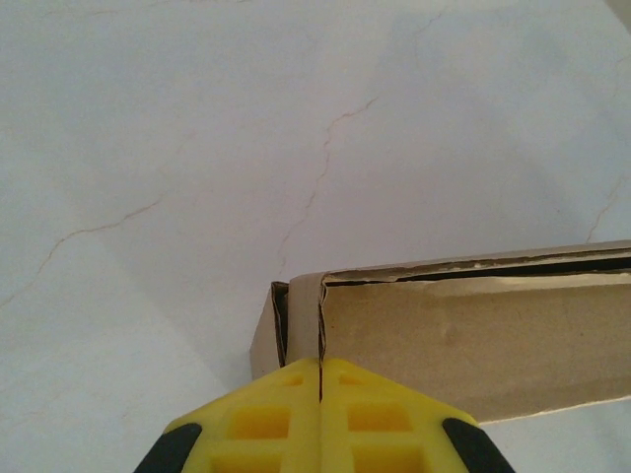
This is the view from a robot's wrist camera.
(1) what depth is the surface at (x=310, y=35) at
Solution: 40.1 centimetres.
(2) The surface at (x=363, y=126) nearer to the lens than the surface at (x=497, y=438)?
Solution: No.
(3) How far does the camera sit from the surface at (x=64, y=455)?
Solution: 22.5 centimetres.
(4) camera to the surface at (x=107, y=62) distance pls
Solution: 34.0 centimetres.
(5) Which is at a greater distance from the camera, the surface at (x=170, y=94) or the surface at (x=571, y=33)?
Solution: The surface at (x=571, y=33).
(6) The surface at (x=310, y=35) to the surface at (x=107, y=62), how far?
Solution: 19.6 centimetres.
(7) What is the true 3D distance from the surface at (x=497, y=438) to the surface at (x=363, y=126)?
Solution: 27.9 centimetres.
